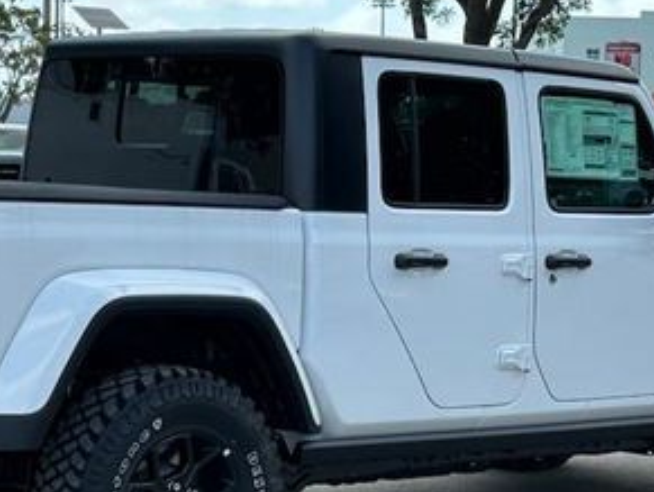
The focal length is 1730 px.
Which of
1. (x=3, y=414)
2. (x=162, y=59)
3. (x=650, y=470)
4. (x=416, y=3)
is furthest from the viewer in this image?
(x=416, y=3)

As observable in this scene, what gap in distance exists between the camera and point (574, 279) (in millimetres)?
6543

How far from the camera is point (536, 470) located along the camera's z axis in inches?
339

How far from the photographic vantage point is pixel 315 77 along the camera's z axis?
586cm

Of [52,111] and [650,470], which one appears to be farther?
[650,470]

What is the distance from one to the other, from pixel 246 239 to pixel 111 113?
123 centimetres

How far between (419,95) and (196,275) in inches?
50.2

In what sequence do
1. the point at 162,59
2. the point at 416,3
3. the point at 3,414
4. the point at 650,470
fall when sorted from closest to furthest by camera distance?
the point at 3,414 < the point at 162,59 < the point at 650,470 < the point at 416,3

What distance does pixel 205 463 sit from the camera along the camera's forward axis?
17.9 feet

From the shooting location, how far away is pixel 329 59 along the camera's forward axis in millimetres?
5897

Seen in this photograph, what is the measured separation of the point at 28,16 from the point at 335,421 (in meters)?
51.6

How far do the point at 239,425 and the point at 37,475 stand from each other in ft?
2.14

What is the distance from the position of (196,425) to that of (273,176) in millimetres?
997

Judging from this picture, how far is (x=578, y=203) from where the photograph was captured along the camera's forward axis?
6673mm

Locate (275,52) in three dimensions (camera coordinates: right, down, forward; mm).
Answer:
(-178, -663, 5935)

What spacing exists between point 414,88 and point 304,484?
1450 millimetres

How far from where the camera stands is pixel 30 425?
16.3 feet

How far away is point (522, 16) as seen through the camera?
25.5 metres

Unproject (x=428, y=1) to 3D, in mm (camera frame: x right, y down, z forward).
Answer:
(1550, -3769, 26765)

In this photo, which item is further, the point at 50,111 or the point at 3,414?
the point at 50,111

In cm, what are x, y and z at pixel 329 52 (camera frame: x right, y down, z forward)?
(1, -66, 590)

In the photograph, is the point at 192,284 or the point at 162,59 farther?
the point at 162,59

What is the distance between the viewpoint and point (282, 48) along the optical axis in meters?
5.92
